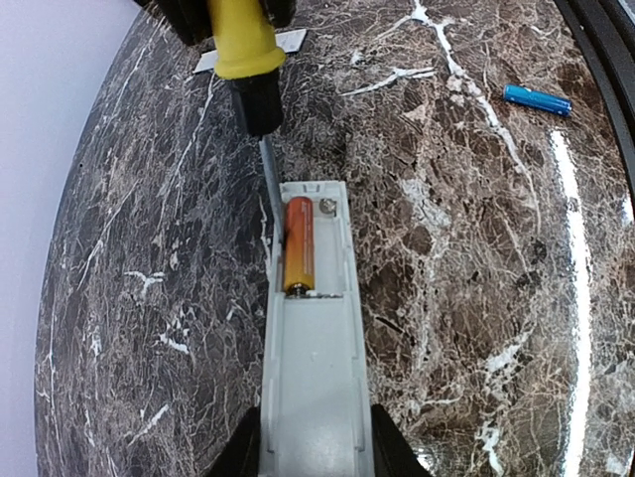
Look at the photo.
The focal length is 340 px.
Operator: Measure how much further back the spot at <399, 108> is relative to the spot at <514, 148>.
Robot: about 4.4 cm
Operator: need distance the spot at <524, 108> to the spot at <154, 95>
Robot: about 41.7 cm
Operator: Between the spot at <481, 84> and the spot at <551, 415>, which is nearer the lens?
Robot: the spot at <551, 415>
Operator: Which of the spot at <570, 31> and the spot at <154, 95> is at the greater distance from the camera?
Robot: the spot at <154, 95>
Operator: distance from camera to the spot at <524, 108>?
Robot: about 16.8 cm
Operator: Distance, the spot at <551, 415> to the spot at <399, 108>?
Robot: about 20.3 cm
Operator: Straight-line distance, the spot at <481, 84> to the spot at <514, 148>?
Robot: about 5.1 cm
